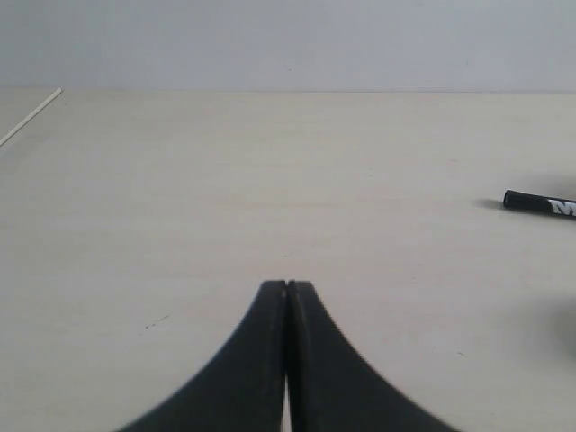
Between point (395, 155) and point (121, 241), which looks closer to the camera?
point (121, 241)

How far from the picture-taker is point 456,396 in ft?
0.911

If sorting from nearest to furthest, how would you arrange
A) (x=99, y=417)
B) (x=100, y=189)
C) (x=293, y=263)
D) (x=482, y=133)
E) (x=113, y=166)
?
(x=99, y=417), (x=293, y=263), (x=100, y=189), (x=113, y=166), (x=482, y=133)

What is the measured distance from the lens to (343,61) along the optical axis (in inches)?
25.01

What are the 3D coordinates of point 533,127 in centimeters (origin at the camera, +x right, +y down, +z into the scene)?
(31.2, -8.7, 56.5)

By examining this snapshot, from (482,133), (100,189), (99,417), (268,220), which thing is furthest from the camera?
(482,133)

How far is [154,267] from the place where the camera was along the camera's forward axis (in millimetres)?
370

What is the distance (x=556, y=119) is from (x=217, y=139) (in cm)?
44.0

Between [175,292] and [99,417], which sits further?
[175,292]

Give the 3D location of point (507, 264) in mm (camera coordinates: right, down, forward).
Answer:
(183, 56, 370)

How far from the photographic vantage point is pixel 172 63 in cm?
64.4

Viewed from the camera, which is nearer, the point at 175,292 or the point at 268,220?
the point at 175,292

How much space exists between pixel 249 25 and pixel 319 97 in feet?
0.453

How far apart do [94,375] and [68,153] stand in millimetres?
312

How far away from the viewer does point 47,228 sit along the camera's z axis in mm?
412

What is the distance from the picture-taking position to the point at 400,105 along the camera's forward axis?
0.623 meters

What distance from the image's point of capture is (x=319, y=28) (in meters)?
0.609

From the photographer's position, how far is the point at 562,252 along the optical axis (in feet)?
1.250

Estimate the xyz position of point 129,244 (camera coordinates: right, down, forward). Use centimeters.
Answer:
(-13.9, 4.3, 39.3)

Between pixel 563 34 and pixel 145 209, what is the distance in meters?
0.588

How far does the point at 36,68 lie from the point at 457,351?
2.181ft

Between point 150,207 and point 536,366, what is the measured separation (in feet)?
1.132

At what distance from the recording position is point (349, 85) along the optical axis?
657 millimetres
